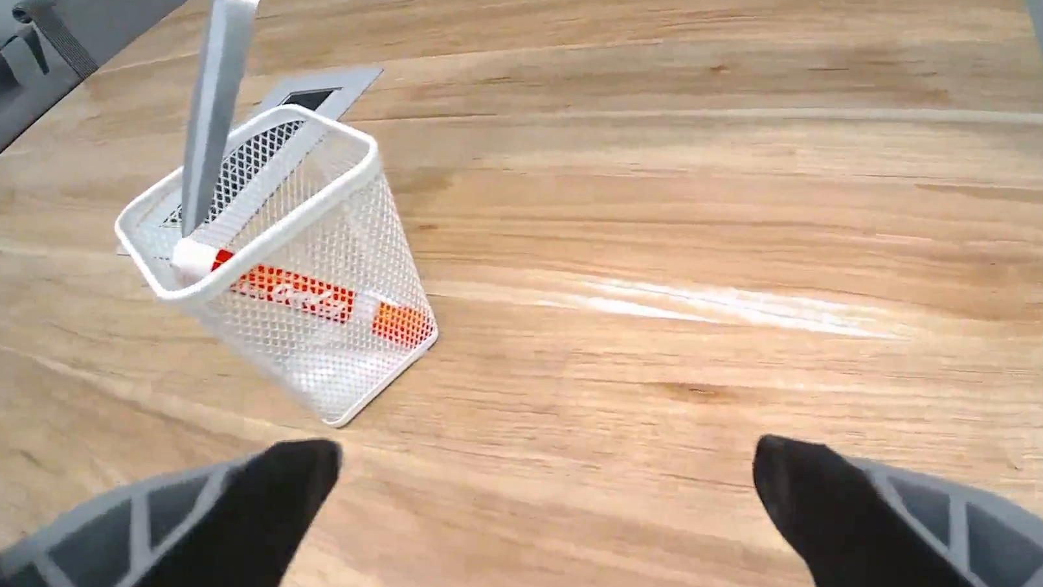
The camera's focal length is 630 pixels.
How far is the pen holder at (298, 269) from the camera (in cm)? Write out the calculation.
Actual span ~ 8.3 cm
Edges: (210, 331), (394, 204)
Span in pixels = sqrt((394 - 210)**2 + (331 - 204)**2) = 224 px
Distance = focal length * actual span / span in pixels = 630 * 8.3 / 224 = 23.3 cm
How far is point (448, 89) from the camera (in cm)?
50.1
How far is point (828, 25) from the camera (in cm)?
43.5
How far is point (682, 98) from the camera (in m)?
0.410
